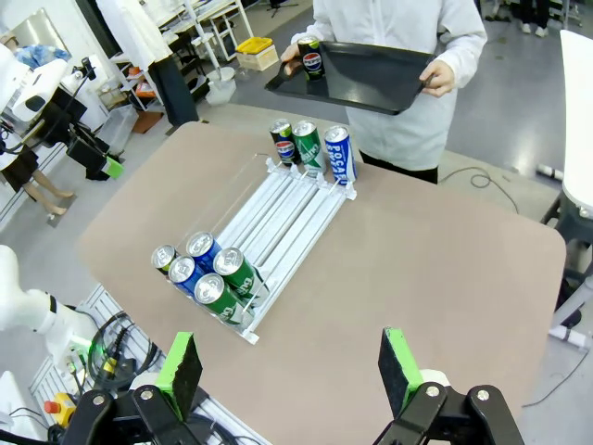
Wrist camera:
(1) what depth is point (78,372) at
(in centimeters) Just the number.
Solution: 75.1
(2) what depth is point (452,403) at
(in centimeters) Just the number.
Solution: 8.8
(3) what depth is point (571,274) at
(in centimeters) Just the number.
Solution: 114.0
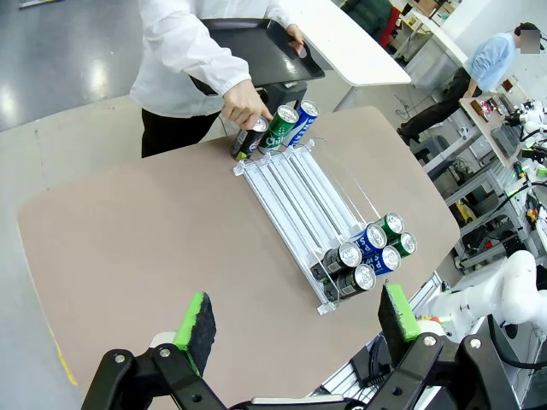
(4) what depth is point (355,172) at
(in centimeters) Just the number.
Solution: 87.3
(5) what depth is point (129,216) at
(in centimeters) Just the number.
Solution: 55.6
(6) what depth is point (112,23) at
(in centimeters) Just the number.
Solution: 197.1
